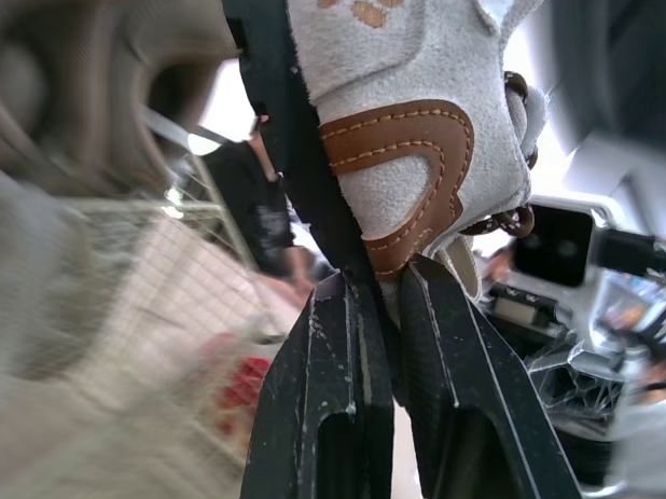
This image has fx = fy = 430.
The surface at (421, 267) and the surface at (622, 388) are 21.8 centimetres apart.
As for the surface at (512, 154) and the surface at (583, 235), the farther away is the surface at (583, 235).
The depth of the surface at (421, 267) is 8.1 centimetres.
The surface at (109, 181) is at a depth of 17.7 centimetres.
